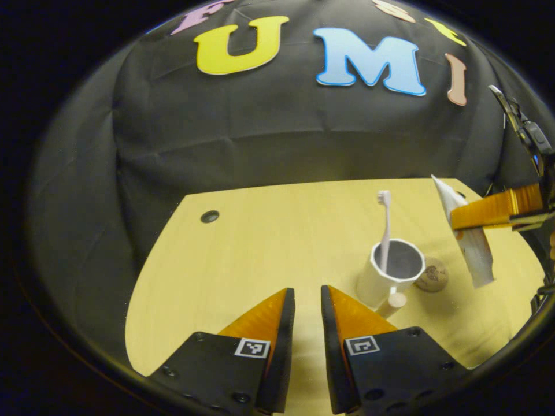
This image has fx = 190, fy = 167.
* **depth of the toothbrush near (384, 253) (metres):** 0.222
* **depth of the coaster near (433, 277) (metres):** 0.252
* **depth of the point at (354, 102) (metres):** 0.453
* **depth of the point at (359, 263) (metres):** 0.328
